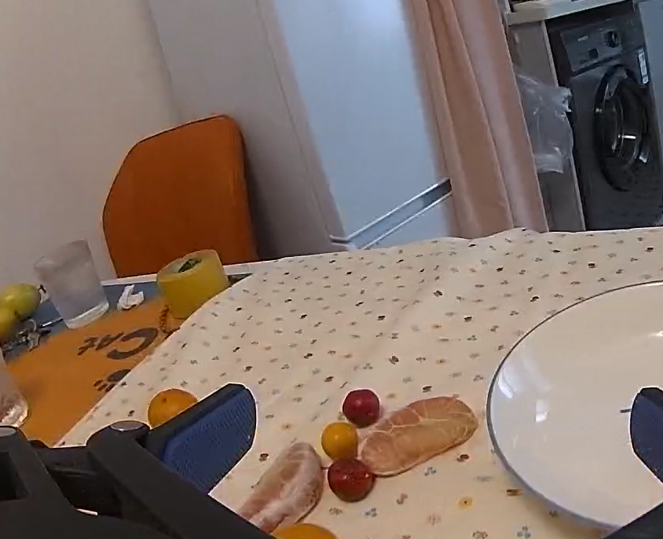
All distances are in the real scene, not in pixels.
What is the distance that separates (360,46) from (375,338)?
2.718ft

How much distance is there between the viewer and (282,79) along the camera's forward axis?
108.7 cm

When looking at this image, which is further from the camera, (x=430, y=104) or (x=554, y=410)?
(x=430, y=104)

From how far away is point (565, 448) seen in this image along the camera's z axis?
29.2 centimetres

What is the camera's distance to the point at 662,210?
79.84 inches

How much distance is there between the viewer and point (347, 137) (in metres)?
1.15

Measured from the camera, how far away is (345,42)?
3.653 feet

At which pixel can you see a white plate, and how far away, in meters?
(581, 361), 0.338 meters

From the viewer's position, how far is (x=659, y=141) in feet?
6.37

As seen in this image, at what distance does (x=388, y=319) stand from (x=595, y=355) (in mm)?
206

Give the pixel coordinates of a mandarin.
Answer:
[170,405]

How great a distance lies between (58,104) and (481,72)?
1029 mm

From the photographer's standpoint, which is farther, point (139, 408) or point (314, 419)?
point (139, 408)

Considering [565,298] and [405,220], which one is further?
[405,220]

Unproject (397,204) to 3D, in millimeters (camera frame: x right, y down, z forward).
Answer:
(140, -139, 1253)

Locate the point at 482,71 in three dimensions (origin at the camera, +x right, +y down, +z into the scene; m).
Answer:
(0.337, -0.456, 1.264)

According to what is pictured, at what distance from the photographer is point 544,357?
1.113 feet

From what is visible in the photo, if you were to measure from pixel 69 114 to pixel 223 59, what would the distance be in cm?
44.2

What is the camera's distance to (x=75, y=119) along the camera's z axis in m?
1.34
